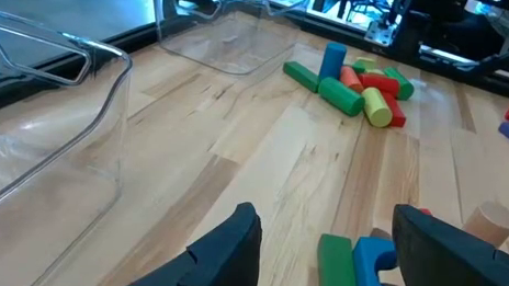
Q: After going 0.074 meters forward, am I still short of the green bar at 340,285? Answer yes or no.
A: yes
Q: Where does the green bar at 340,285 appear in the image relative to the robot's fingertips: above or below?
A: below
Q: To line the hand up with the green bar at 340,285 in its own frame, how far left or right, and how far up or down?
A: 21 millimeters to the right; 108 millimeters down
